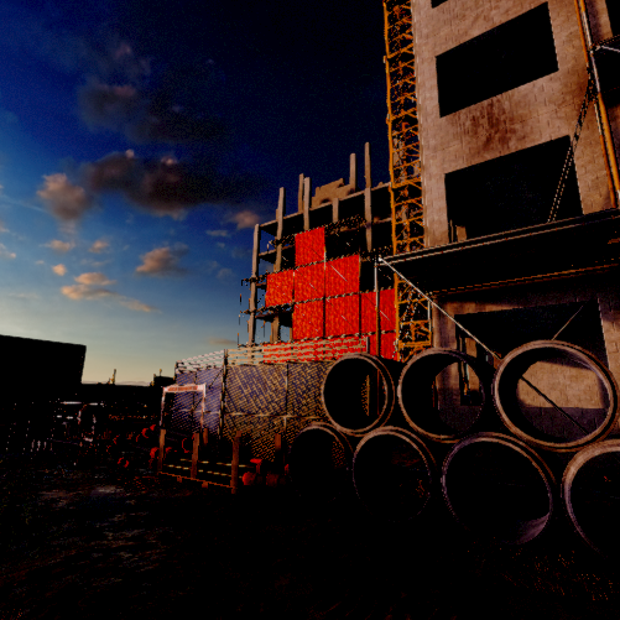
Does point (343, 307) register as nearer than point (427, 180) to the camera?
No

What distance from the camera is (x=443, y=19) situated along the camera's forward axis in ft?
39.5

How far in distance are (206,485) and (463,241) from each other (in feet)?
20.5

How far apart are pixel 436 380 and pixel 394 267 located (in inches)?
156

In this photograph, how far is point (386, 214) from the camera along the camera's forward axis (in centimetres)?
4477

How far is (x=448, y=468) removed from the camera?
488 centimetres

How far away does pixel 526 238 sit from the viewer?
6.94 meters

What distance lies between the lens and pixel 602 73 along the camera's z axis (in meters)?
8.39

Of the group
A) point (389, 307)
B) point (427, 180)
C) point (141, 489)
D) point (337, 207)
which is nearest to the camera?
point (141, 489)

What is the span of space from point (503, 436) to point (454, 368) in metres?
5.33

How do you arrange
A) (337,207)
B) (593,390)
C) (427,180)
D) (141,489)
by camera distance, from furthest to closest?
(337,207) → (593,390) → (427,180) → (141,489)

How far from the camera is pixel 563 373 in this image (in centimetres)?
1531

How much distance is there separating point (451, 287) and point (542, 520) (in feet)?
19.1

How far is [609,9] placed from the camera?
11.0 meters

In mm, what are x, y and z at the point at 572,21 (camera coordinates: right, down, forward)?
(6469, -7124, 9836)

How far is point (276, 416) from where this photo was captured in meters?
8.54

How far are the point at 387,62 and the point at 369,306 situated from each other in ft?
63.3

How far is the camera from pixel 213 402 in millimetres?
10210

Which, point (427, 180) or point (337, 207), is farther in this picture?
point (337, 207)

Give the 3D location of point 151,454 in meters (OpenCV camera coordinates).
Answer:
(-3.60, 3.29, 8.95)

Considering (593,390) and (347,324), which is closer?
(593,390)

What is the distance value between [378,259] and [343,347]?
1.89 meters

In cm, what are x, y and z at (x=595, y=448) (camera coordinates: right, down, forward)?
(292, 142, 417)
